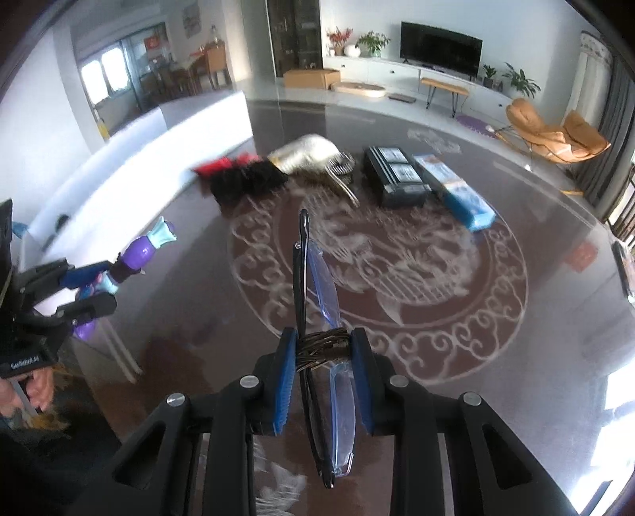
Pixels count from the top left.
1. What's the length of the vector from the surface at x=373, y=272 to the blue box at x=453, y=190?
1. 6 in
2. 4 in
1
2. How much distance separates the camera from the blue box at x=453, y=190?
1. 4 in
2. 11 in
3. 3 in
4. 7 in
2
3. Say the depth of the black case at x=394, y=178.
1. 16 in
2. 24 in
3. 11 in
3
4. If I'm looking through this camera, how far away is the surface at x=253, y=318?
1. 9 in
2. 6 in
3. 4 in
1
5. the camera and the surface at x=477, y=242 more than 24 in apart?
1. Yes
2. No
2
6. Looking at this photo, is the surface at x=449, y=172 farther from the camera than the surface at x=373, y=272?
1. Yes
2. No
1
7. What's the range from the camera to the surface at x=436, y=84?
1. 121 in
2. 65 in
2
